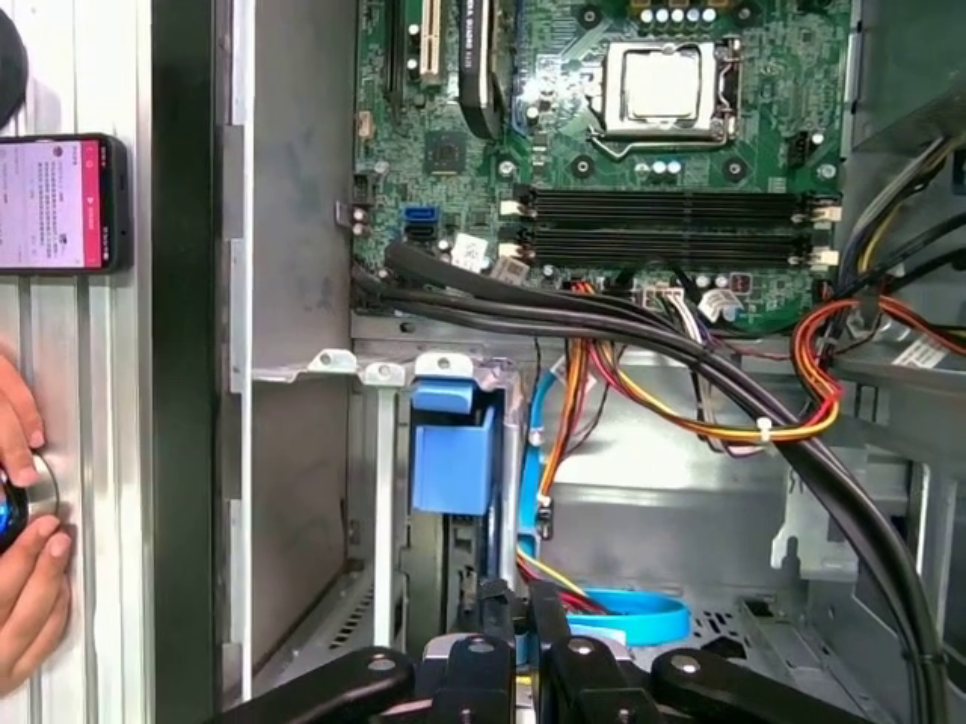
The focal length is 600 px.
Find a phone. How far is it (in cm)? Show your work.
Pixel: (65, 199)
Opposite edges: (65, 136), (65, 273)
Span in pixels = 273 − 136 = 137 px
Real span ≈ 7.9 cm
Distance = focal length × real span ÷ span in pixels = 600 × 7.9 ÷ 137 = 34.6 cm
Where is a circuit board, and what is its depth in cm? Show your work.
Pixel: (417, 154)
Opposite edges: (356, 134), (841, 134)
Span in pixels = 841 − 356 = 485 px
Real span ≈ 24.4 cm
Distance = focal length × real span ÷ span in pixels = 600 × 24.4 ÷ 485 = 30.2 cm
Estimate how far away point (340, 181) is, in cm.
30.6
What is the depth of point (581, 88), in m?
0.303
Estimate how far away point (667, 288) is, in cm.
28.5
